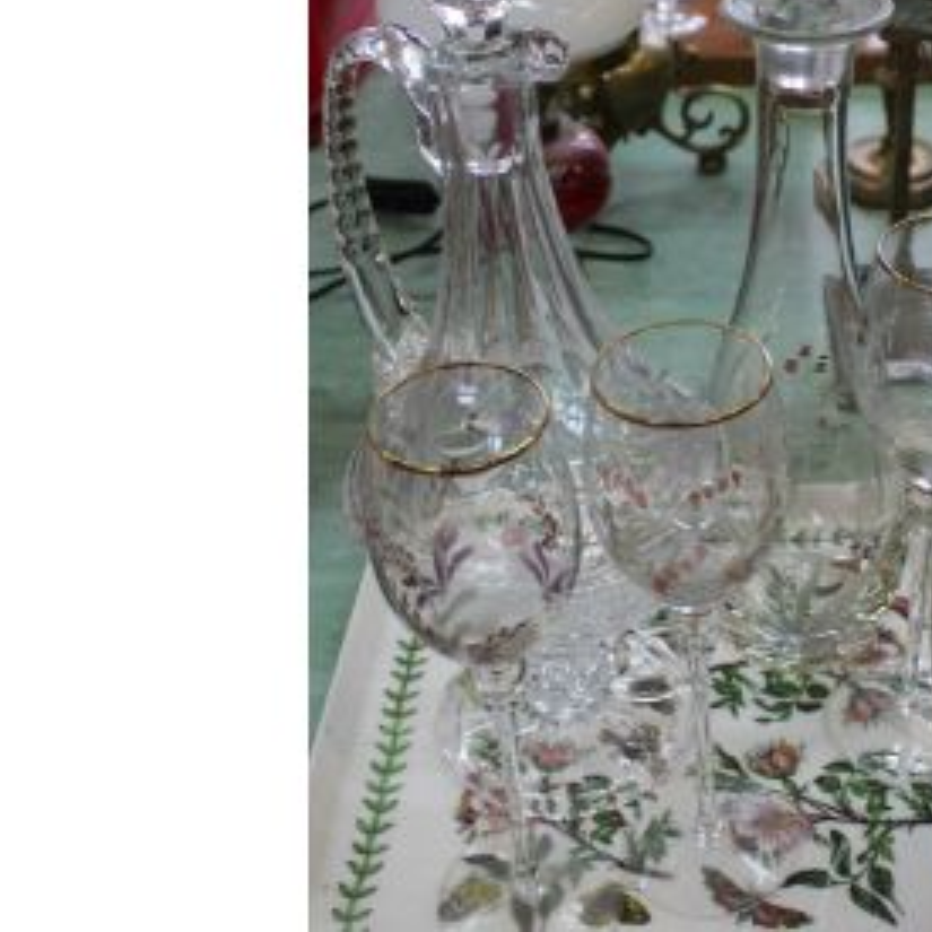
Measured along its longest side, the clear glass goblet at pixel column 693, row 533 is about 19 centimeters.
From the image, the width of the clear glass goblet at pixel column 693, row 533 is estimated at 5 centimeters.
